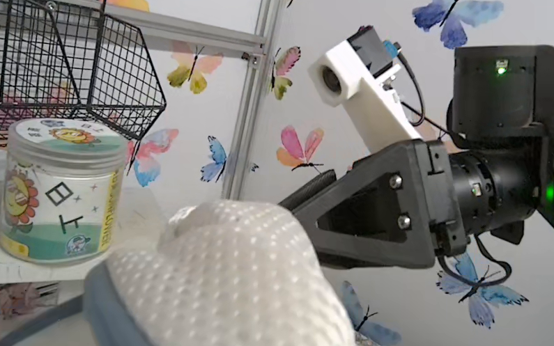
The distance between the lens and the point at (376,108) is 0.28 m.
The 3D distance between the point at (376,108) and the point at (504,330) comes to 0.60 m.
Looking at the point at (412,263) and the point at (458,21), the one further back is the point at (458,21).
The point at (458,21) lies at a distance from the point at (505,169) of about 0.49 m.
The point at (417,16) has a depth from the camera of 0.75 m.
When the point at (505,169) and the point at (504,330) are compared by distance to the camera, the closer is the point at (505,169).
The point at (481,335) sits 0.75 m from the camera.
